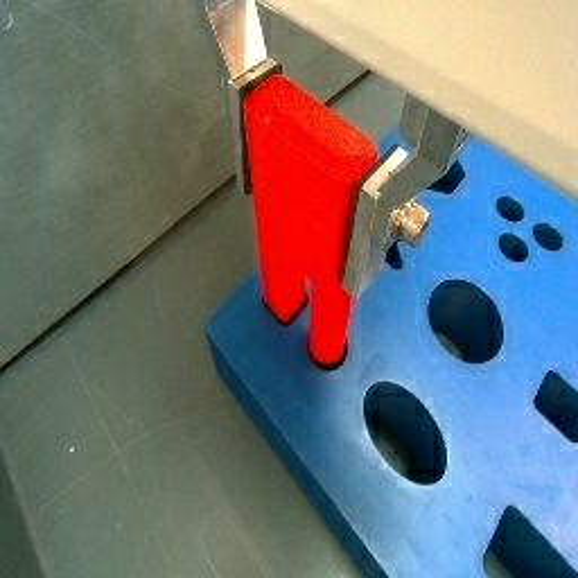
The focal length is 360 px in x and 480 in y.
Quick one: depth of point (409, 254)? Close to 0.228 m.
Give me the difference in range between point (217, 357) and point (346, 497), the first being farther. 0.050 m farther.
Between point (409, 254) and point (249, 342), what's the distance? About 0.111 m, straight-line.
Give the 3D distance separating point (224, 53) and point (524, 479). I get 0.196 m.
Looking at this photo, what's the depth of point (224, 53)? Its depth is about 0.125 m.
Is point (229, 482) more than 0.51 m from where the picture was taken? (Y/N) N
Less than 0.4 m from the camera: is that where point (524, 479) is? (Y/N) Y
